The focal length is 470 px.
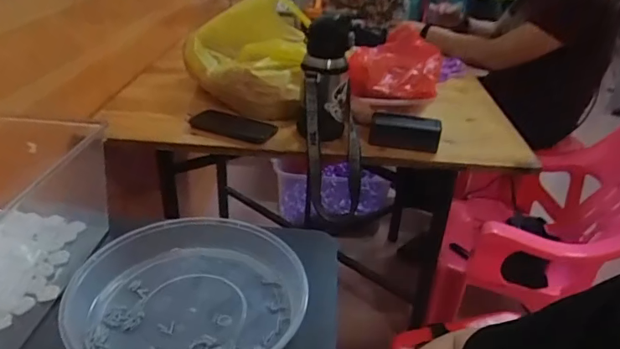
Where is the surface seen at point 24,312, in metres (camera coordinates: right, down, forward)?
(-0.294, 0.142, 0.482)

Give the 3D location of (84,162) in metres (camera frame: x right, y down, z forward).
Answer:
(-0.288, -0.015, 0.597)

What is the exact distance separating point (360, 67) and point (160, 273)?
573mm

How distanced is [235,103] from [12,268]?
55.8 centimetres

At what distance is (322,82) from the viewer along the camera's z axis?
2.732 feet

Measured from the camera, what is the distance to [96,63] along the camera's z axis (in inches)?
42.15

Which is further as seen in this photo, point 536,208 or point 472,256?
point 536,208

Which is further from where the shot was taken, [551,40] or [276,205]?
[276,205]

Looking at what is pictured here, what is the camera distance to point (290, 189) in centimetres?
193.4

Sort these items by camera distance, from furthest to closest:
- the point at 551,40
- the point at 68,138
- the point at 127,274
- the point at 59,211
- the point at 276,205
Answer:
1. the point at 276,205
2. the point at 551,40
3. the point at 68,138
4. the point at 59,211
5. the point at 127,274

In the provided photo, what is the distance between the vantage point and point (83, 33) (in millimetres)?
964

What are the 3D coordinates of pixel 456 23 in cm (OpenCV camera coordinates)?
(53.0, -54.9, 169.9)

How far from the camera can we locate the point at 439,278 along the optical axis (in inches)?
49.57

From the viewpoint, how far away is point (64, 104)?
40.75 inches

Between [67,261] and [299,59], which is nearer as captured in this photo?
[67,261]

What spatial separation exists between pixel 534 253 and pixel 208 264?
88.7cm

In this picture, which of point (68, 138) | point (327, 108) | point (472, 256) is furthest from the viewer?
point (472, 256)

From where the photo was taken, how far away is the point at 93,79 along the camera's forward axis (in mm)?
1076

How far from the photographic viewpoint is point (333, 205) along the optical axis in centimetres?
197.1

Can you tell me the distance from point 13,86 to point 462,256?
43.37 inches

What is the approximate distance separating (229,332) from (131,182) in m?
0.791

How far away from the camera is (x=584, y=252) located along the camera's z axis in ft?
3.454

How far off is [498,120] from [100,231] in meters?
0.865
